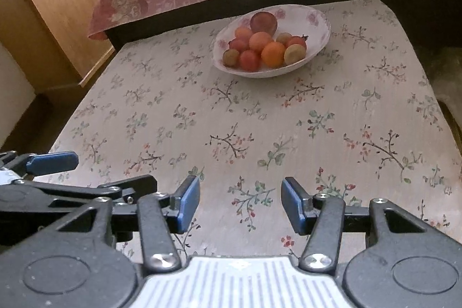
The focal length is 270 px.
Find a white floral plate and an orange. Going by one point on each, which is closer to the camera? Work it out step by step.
White floral plate: at (299, 21), depth ≈ 40.1 cm
Orange: at (273, 53), depth ≈ 33.5 cm
Comparison: 33.5 < 40.1
Closer to the camera: orange
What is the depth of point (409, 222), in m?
0.07
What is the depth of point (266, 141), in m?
0.29
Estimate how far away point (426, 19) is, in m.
0.40
